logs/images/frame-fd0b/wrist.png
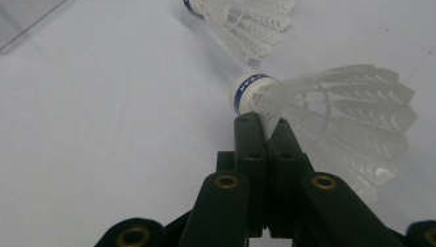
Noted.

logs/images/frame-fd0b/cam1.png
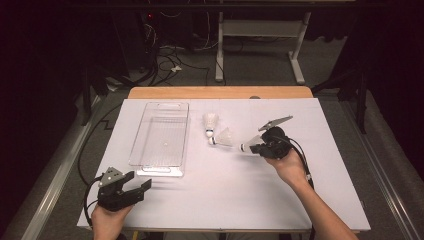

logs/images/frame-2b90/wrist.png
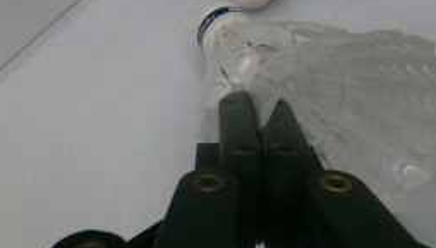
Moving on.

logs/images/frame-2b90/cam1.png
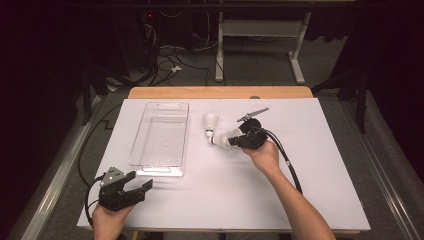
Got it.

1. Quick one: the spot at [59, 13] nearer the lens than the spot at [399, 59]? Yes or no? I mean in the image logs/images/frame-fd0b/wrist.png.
no
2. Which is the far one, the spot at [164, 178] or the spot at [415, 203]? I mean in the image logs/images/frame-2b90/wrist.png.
I'd go with the spot at [164, 178].
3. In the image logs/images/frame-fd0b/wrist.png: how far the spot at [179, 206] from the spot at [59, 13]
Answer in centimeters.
18.9 cm
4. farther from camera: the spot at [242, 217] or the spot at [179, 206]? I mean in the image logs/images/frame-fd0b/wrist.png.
I'd go with the spot at [179, 206].
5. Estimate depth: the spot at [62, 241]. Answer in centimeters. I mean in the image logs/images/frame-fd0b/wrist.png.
Approximately 17.0 cm.
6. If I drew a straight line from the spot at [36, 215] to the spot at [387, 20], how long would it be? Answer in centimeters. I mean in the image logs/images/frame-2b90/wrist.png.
The distance is about 18.3 cm.
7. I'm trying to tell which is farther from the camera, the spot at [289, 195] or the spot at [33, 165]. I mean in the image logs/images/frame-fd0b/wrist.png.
It would be the spot at [33, 165].
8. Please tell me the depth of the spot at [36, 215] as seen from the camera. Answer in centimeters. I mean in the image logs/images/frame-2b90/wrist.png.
It's roughly 17.1 cm from the lens.
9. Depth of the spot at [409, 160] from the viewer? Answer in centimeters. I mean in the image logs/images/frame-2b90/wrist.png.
Close to 11.8 cm.
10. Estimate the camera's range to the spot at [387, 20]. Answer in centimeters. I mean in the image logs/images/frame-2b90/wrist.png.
Roughly 16.8 cm.
